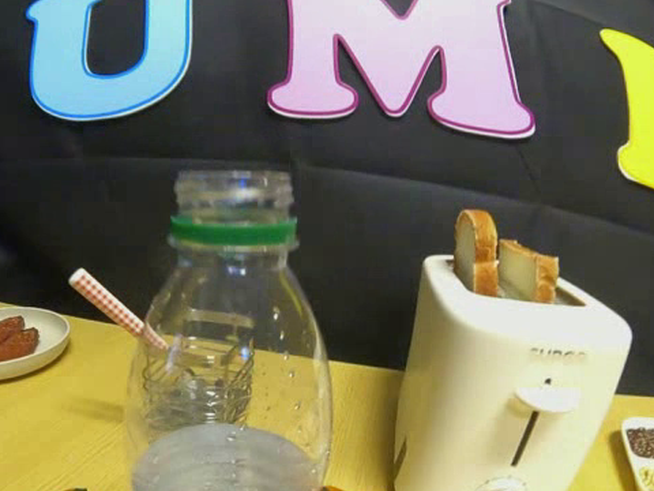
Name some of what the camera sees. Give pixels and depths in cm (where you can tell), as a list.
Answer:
- clear plastic bottle (226, 408)
- white toaster (507, 397): 20.0 cm
- glass cup (154, 389)
- checked straw (112, 306): 24.2 cm

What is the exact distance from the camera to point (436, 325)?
24.5cm

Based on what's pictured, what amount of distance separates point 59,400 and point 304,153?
0.425 meters

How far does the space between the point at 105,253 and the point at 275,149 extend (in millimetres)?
302

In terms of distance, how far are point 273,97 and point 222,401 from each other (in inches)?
20.63

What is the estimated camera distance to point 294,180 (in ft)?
1.823

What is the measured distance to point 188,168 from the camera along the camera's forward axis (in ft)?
1.860

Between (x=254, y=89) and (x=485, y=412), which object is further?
(x=254, y=89)

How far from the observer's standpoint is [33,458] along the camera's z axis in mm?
234

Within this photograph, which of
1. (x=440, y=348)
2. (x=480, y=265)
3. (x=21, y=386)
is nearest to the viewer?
(x=440, y=348)

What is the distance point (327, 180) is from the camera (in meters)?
0.553

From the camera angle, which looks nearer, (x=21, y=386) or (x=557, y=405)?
(x=557, y=405)

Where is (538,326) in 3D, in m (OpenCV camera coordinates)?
(0.108, 0.040, 0.202)

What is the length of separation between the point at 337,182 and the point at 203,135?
186mm

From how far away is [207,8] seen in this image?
533mm

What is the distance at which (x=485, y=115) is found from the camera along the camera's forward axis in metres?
0.526

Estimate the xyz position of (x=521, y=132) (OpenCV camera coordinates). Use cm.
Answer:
(25.8, -17.2, 52.4)

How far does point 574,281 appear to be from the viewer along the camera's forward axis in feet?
1.764
